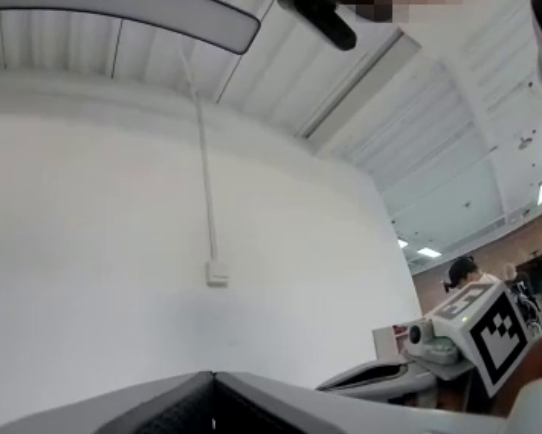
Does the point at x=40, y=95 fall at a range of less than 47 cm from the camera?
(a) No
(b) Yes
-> a
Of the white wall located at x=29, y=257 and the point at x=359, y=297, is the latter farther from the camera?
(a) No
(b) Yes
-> b
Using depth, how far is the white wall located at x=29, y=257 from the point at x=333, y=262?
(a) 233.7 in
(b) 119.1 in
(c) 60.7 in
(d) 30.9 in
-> c
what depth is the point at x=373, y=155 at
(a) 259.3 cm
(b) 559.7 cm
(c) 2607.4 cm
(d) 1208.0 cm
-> a
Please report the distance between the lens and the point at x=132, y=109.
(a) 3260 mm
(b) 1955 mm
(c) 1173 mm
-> c
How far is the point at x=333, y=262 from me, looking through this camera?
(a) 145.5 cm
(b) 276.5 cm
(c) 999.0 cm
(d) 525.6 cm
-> a
